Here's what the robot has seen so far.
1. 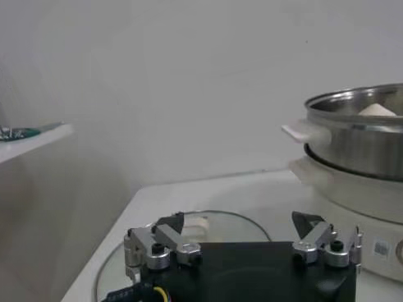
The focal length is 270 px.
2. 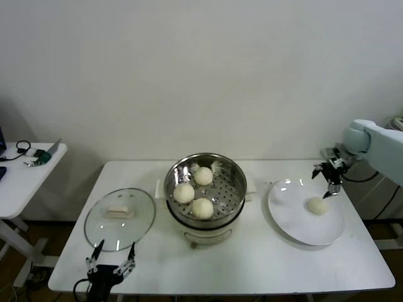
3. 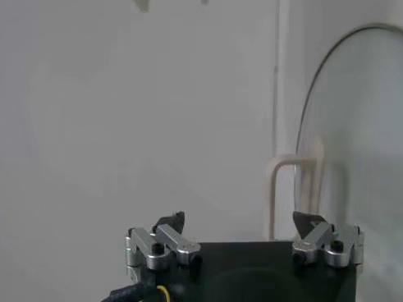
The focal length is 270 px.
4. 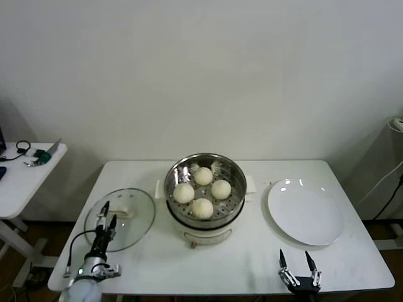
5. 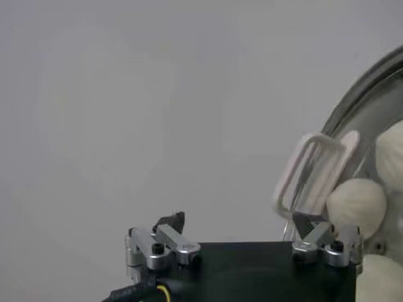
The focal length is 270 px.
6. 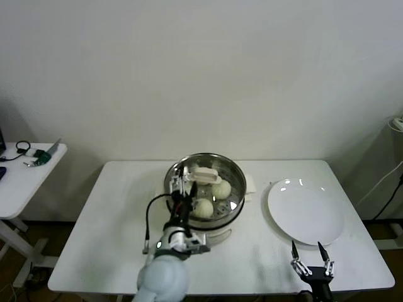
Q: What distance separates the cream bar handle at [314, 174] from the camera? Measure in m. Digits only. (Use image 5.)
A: 0.355
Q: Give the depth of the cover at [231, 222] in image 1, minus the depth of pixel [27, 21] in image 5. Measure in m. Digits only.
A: -0.096
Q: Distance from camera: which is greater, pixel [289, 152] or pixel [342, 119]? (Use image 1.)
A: pixel [289, 152]
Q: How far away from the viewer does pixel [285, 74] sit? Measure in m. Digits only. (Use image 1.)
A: 0.662
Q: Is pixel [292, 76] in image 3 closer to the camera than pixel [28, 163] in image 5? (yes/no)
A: Yes.
